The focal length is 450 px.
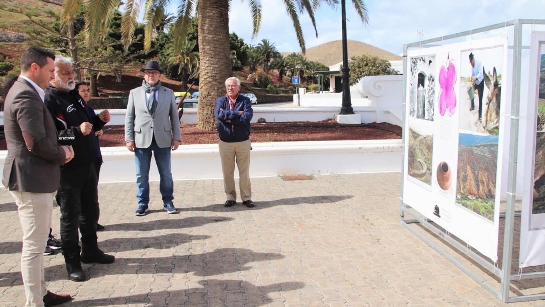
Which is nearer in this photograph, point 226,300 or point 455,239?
point 226,300

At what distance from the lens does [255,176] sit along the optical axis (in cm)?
870

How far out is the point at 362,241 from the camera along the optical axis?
5133 millimetres

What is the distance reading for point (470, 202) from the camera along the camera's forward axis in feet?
13.0

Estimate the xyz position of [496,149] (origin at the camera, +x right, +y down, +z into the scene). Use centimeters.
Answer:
(178, -3, 357)

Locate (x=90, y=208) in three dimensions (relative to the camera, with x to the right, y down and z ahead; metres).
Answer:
(-1.76, 0.53, 4.34)

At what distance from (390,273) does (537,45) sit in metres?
2.31

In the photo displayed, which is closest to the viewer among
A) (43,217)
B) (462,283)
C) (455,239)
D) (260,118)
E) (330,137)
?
(43,217)

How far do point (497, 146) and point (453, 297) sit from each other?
130cm

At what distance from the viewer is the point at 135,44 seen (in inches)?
1831

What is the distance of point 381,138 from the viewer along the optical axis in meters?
11.1

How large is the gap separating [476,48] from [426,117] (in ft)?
3.57

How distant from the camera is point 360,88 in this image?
47.9 feet

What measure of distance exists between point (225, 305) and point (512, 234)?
2.35 meters

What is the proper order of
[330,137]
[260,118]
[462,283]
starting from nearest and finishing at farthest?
[462,283] → [330,137] → [260,118]

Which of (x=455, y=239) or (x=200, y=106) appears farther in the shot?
(x=200, y=106)

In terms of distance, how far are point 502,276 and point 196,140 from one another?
7.43m

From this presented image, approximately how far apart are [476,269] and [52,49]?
1147 inches

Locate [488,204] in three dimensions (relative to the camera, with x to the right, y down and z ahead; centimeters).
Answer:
(178, 42, 370)

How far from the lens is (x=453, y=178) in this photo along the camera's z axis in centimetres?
419

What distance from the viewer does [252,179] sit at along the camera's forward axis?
855 cm

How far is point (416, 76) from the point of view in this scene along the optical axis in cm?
489

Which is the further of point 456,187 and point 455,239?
point 455,239
